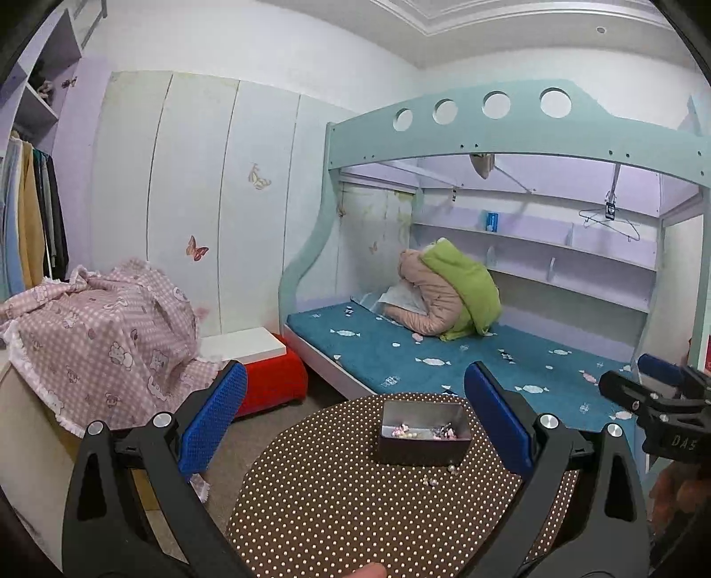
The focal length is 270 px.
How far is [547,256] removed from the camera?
141.5 cm

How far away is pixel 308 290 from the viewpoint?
1.751m

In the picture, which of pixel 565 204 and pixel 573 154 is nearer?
pixel 573 154

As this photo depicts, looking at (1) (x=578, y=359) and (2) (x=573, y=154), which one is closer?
(2) (x=573, y=154)

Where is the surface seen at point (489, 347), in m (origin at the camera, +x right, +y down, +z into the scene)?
(0.758, 0.350, 1.399)

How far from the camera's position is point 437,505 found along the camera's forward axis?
0.932 ft

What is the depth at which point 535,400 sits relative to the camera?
2.924ft

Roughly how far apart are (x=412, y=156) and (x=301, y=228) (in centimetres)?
81.9

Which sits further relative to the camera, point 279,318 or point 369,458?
point 279,318

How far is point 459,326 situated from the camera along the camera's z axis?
4.879ft

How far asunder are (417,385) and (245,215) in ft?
3.995

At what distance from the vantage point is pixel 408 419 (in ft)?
1.460

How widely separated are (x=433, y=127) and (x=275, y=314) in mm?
1354

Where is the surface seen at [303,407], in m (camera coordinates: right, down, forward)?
(-0.304, 0.701, 1.461)

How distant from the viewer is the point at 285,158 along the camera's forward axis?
143.4 centimetres

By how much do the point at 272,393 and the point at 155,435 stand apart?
1427mm

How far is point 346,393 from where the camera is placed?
1190mm
